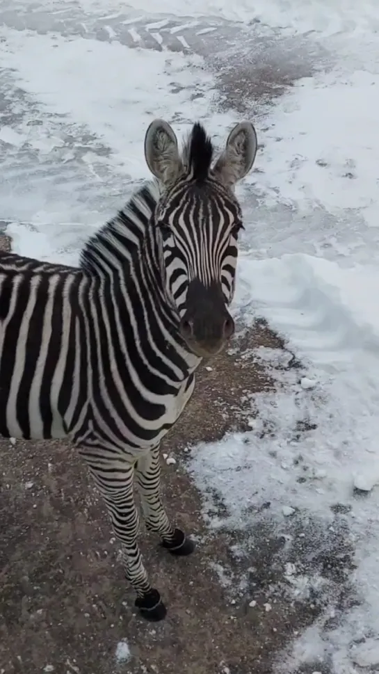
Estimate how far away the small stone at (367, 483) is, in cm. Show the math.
Edge pixels: (354, 483), (378, 483)
True size ≈ 14.9 cm
Apparent size = 378 - 354 = 24 px
Focal length ≈ 620 px
Distance = focal length * true size / apparent size = 620 * 14.9 / 24 = 384.9 cm
